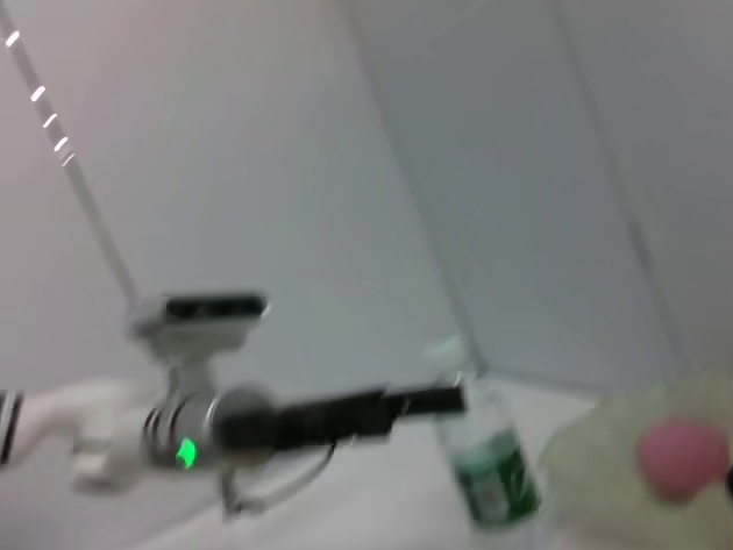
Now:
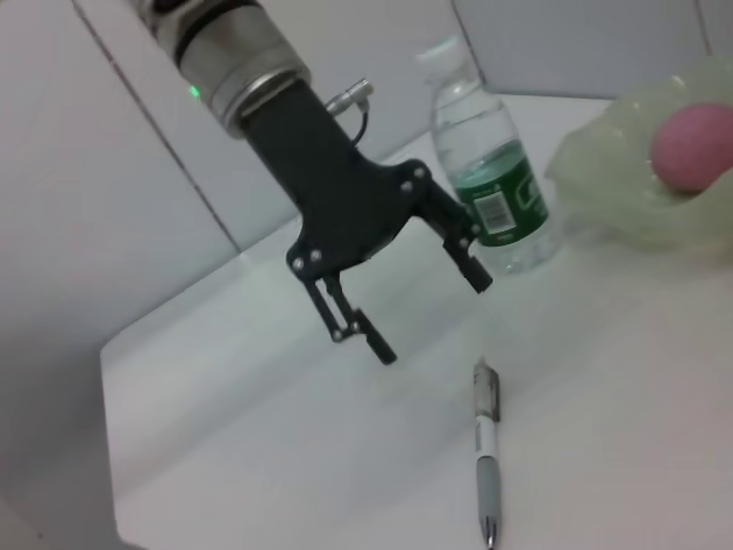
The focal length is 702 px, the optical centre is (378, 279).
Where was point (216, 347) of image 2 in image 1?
out of view
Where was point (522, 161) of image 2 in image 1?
[517, 449]
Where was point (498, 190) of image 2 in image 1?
[495, 471]
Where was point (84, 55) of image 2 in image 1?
[122, 306]
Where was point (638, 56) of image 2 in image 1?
[621, 362]
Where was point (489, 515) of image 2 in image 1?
out of view
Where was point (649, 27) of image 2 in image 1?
[631, 339]
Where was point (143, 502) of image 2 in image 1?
out of view
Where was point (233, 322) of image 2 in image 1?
out of view
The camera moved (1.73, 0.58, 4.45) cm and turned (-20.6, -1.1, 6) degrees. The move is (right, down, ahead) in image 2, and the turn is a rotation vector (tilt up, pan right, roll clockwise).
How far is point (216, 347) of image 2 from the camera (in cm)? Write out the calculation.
Same point in image 1: out of view, so can't triangulate
Depth ~ 69.3 cm
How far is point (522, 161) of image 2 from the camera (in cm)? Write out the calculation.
Same point in image 1: (517, 449)
Lens distortion: small
With the camera's turn undone = (517, 449) rotated by (20.6, 1.1, -6) degrees = (532, 178)
Parallax in y = 178 - 161 = 17 px
Pixels from centre = 178 - 279 = -101 px
Depth = (focal length * move down - pixels from centre * move ahead) / parallax = (702 * 0.58 - (-101) * 4.45) / 17 = (407.16 - (-449.45)) / 17 = 856.61 / 17 = 50.4 cm
